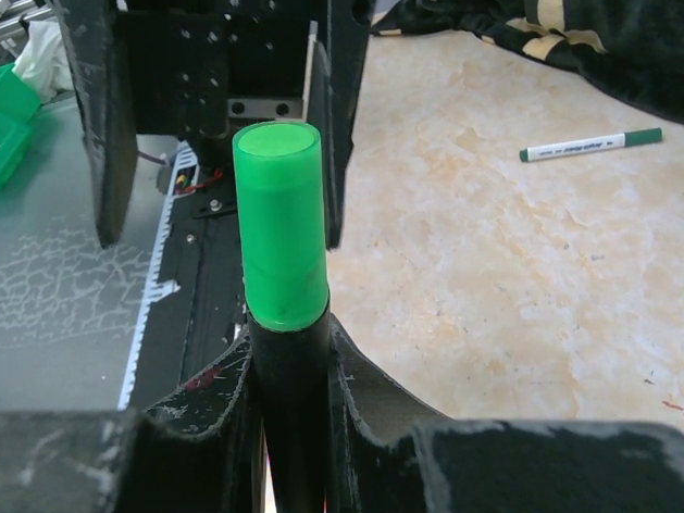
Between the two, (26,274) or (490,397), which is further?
(26,274)

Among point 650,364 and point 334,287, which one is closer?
point 650,364

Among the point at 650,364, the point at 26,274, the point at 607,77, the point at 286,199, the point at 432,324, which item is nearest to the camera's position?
the point at 286,199

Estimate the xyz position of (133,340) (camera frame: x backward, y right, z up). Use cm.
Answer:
(-47.7, -21.9, -8.8)

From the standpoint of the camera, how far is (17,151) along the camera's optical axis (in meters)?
0.732

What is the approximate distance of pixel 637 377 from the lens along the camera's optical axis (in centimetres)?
34.9

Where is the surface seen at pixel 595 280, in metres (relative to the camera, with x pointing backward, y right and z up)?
(-0.398, 0.207, -0.020)

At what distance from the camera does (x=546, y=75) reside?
1.807 ft

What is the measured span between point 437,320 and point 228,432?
1.207 feet

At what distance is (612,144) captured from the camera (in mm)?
465

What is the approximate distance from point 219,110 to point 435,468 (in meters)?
0.192

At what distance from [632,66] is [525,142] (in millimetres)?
131

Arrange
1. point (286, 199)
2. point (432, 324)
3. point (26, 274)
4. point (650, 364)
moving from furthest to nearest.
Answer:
point (26, 274)
point (432, 324)
point (650, 364)
point (286, 199)

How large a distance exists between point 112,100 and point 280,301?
101 mm

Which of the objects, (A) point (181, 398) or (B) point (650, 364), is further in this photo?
(B) point (650, 364)

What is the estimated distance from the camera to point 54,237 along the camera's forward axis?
0.612m

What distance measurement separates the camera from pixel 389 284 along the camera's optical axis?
1.464ft

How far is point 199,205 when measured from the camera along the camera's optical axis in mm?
565

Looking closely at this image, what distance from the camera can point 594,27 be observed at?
501 mm

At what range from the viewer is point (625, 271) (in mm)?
396

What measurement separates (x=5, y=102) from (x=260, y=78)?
81.1cm

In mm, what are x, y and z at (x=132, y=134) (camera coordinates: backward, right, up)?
(-168, -78, 45)

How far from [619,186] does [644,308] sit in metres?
0.125
